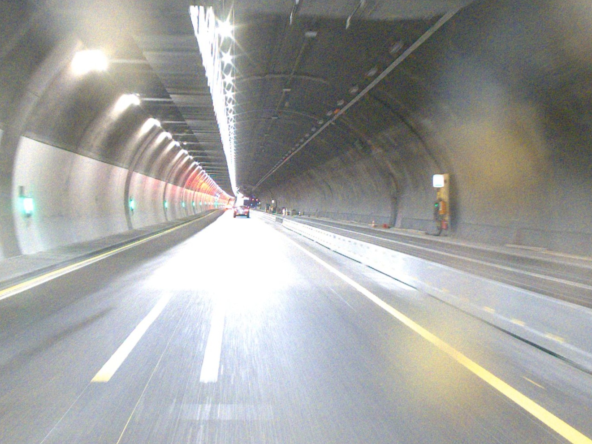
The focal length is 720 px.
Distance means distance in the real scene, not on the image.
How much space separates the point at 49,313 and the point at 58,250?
1147 cm

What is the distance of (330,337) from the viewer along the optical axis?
8517mm

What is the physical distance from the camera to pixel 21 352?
23.6ft

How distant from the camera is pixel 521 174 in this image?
28193mm

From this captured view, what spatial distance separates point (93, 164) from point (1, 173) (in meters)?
10.5

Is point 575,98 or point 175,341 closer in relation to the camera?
point 175,341

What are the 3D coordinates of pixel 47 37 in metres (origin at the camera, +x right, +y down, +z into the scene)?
(-5.64, -3.99, 16.09)

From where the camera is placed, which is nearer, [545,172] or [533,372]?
[533,372]

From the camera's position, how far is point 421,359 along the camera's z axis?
7.45m

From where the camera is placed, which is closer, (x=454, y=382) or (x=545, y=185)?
(x=454, y=382)

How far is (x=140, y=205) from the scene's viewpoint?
4327cm

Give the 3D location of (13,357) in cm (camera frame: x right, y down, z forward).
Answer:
(-281, 129, 709)

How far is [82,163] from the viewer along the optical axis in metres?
26.0

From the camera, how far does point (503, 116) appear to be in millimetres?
26981

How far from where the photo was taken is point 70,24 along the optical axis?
16.6 meters

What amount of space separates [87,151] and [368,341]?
2006cm

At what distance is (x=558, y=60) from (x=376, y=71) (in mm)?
12055

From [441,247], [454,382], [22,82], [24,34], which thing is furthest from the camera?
[441,247]

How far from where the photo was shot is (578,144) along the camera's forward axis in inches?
905

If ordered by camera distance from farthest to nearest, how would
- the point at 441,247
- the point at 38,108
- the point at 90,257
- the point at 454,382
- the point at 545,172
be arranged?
the point at 441,247, the point at 545,172, the point at 90,257, the point at 38,108, the point at 454,382

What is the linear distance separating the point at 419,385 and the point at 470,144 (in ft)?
88.2

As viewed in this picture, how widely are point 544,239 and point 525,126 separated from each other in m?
3.91

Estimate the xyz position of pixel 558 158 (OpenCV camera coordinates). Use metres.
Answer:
(8.78, -2.02, 24.75)
